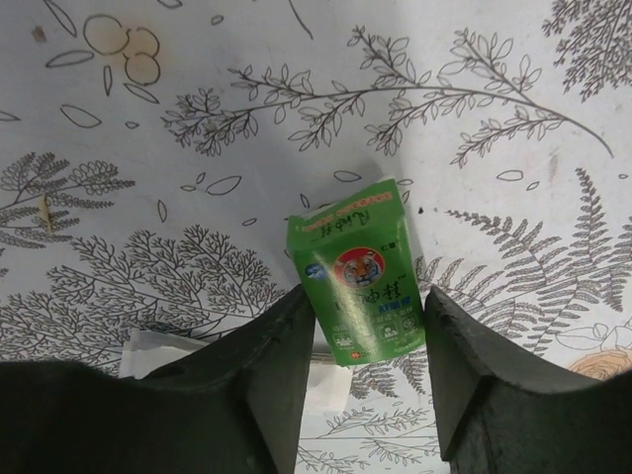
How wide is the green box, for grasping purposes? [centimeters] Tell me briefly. Something like 3.2 centimetres.
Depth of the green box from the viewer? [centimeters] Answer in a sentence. I'd estimate 11.7 centimetres.
